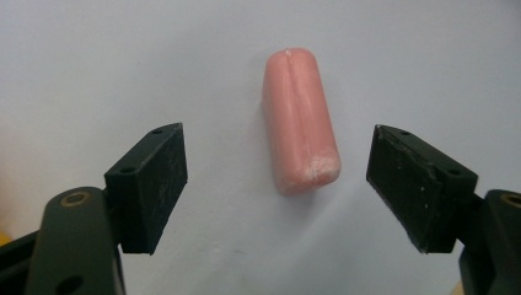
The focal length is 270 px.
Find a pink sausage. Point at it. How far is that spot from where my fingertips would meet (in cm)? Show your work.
Where the fingertips would meet: pixel (272, 136), depth ~ 10.8 cm
Pink sausage: pixel (301, 119), depth ~ 13.6 cm
Ahead = object depth - fingertip depth = 13.6 - 10.8 = 2.8 cm
Right of the fingertips ~ 1.6 cm
Down from the fingertips ~ -1.0 cm
Straight-line distance = sqrt(ahead**2 + right**2 + down**2) = sqrt(2.8**2 + 1.6**2 + (-1.0)**2) = 3.4 cm
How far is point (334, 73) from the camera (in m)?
0.207
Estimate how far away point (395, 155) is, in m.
0.091
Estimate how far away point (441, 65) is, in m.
0.213
